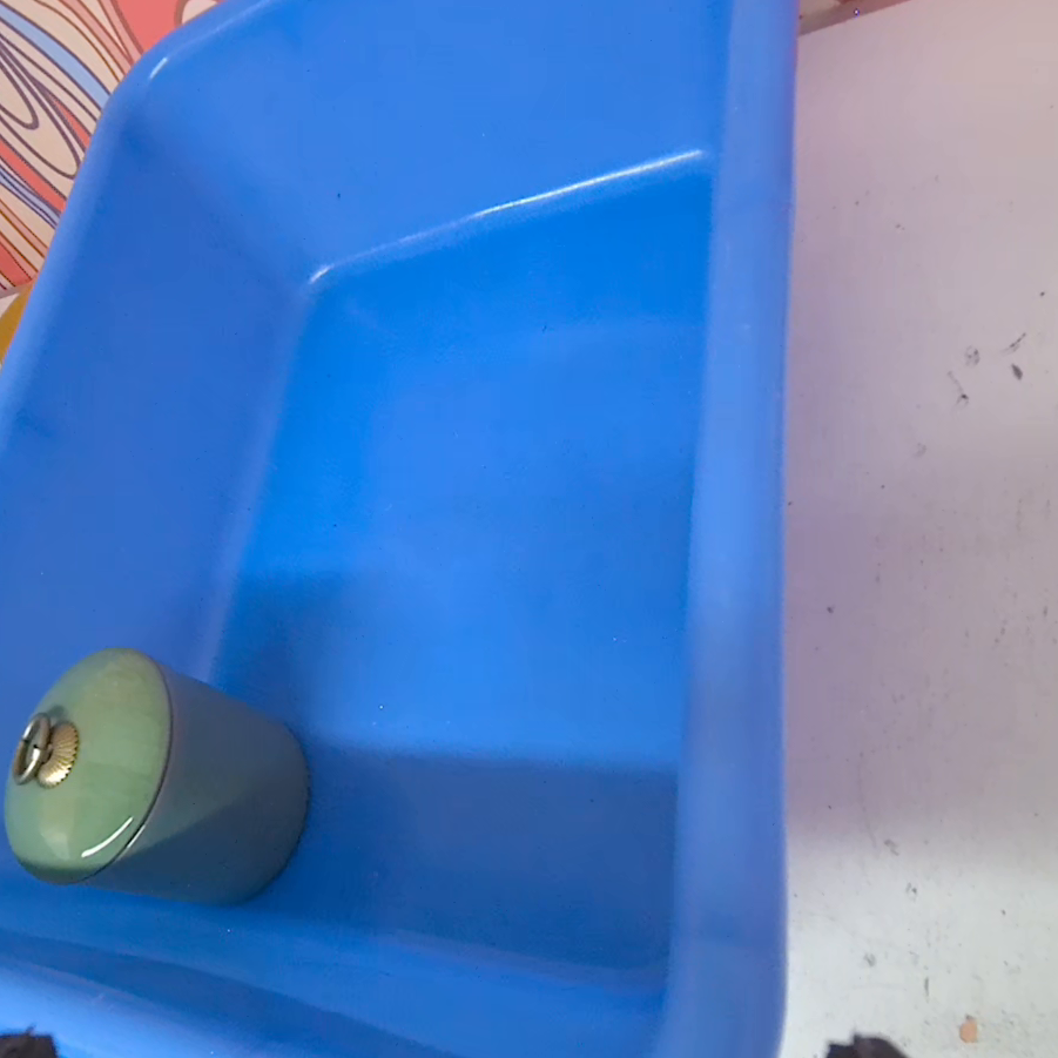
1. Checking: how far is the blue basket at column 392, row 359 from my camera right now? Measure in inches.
16.3 in.
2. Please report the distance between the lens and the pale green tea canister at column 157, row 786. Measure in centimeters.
26.4 cm.
